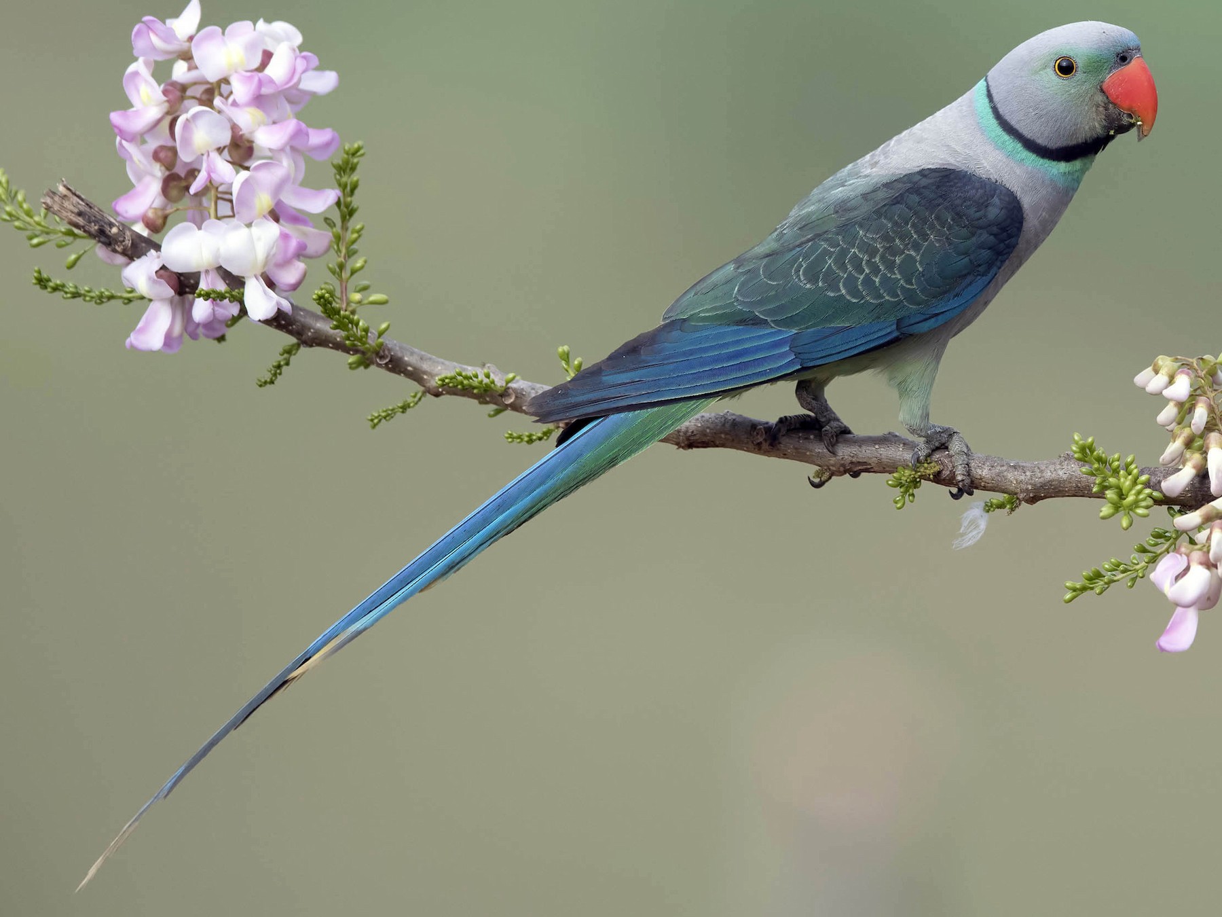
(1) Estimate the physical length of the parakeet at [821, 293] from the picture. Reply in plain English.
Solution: Probably 35.0 cm.
